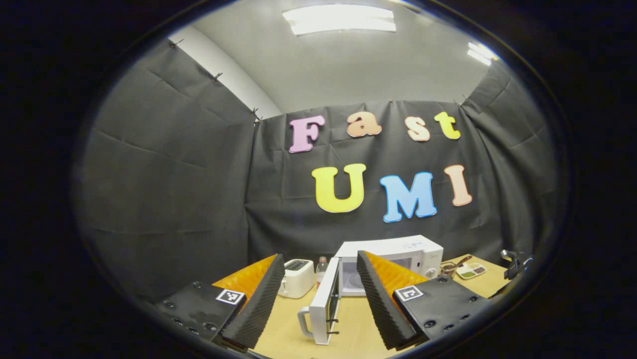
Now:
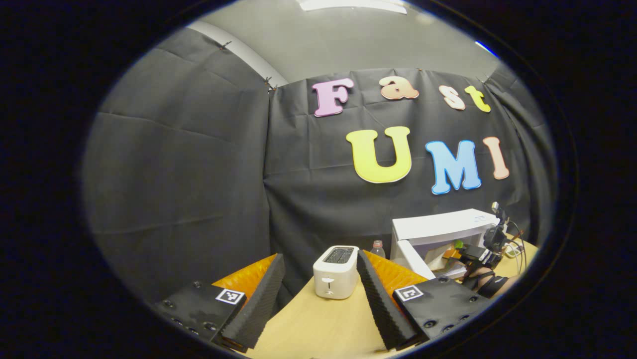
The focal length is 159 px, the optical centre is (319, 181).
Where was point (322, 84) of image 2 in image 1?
[298, 121]
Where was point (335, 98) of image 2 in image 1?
[307, 136]
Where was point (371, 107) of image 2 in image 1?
[337, 145]
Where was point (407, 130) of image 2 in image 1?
[363, 167]
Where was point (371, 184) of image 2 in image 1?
[328, 213]
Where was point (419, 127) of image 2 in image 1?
[377, 162]
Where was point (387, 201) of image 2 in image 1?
[342, 227]
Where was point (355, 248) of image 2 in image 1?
[310, 261]
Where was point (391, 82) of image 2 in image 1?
[358, 118]
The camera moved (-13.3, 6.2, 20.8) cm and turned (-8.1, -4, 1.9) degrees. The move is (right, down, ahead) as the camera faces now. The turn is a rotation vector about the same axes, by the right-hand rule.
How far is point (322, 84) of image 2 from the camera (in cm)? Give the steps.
In image 1: (298, 121)
Lens distortion: too large to triangulate
Estimated depth ≈ 98.7 cm
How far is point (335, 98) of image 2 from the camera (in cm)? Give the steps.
In image 1: (307, 136)
Lens distortion: too large to triangulate
Estimated depth ≈ 94.7 cm
